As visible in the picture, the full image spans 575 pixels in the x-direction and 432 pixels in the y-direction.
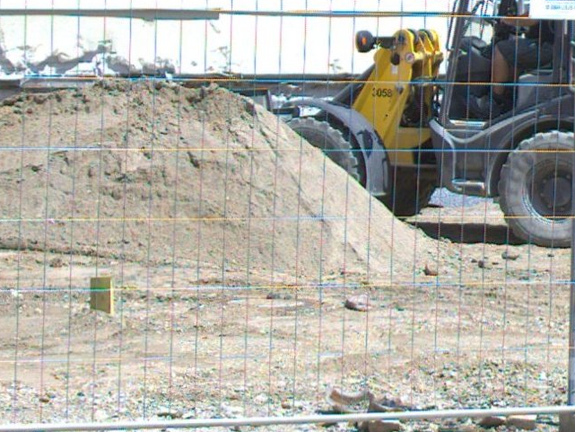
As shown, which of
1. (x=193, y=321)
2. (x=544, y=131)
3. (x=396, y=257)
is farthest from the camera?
(x=544, y=131)

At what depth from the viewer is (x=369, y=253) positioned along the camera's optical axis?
21.7m

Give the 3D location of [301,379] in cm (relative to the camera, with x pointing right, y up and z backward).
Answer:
(7, -81, -1533)

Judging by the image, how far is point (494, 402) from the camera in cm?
1401

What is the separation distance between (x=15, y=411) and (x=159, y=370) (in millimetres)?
1826

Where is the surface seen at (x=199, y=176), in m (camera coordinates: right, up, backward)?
(-0.62, 0.28, -21.99)

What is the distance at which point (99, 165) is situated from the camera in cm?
2217

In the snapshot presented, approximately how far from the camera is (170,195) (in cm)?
2190

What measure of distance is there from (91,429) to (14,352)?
328 centimetres

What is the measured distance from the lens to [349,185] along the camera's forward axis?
873 inches

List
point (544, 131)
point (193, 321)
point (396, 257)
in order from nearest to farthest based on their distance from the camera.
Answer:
1. point (193, 321)
2. point (396, 257)
3. point (544, 131)

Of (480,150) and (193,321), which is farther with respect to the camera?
(480,150)

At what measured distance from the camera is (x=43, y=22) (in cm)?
3179

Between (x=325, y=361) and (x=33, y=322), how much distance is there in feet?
7.74

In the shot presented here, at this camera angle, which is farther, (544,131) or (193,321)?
(544,131)

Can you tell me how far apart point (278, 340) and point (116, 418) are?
131 inches

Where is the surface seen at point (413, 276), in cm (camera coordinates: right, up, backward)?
(88, -42, -2143)

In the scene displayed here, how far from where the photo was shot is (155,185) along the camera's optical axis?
72.1 feet

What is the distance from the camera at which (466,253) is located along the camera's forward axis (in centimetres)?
2258

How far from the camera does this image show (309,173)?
22.1m

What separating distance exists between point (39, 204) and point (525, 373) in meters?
7.59

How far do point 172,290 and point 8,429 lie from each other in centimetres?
621
